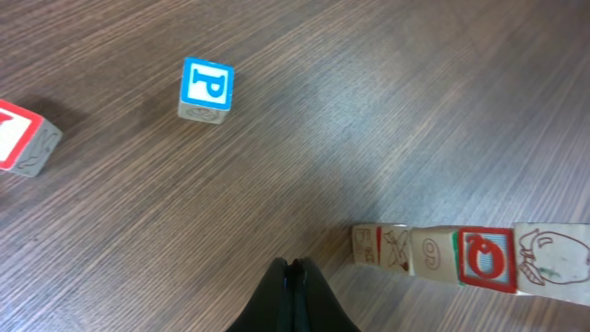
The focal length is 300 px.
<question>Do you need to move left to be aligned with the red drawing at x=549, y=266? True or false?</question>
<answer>False.</answer>
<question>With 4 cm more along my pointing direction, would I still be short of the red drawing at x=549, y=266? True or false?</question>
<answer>False.</answer>
